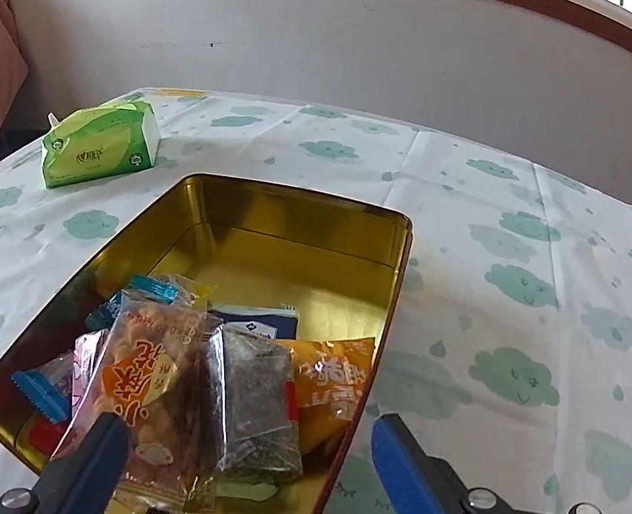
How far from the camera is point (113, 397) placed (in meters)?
0.137

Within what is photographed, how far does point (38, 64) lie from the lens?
5.307 feet

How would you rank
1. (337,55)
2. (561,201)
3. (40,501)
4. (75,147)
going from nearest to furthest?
(40,501) → (75,147) → (561,201) → (337,55)

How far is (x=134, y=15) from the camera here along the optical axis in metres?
1.284

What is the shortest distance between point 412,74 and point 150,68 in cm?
101.9

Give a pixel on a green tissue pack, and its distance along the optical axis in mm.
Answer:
[101,147], 381 mm

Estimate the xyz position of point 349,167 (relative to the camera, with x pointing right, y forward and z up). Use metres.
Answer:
(0.037, 0.421, 0.095)

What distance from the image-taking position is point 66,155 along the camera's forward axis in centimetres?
37.6

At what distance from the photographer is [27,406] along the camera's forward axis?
0.173 m

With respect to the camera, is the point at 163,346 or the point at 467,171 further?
the point at 467,171

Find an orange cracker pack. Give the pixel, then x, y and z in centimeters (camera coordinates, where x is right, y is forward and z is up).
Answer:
[150,378], at (-6.7, 14.7, -4.9)

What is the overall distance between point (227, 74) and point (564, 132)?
3.642ft

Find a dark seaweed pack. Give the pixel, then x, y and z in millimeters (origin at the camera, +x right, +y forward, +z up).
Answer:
(255, 396), at (-23, 151, -55)

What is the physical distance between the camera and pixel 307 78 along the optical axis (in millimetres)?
1211

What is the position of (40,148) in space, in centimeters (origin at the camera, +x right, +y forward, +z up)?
(-41.4, 49.8, 18.5)

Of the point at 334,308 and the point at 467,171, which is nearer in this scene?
the point at 334,308

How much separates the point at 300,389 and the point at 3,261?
0.312 meters

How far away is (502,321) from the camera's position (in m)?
0.264

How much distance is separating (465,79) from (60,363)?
116.0 cm

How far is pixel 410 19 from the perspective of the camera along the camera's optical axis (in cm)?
97.9
